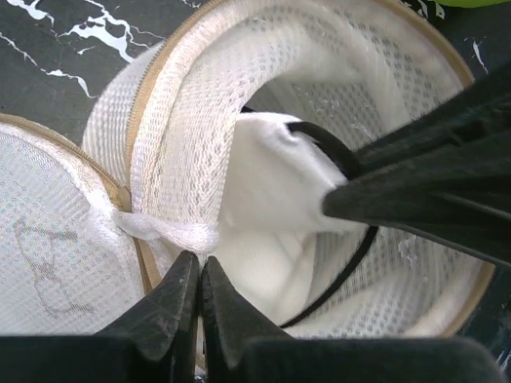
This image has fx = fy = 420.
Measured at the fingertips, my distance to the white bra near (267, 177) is 40 mm.
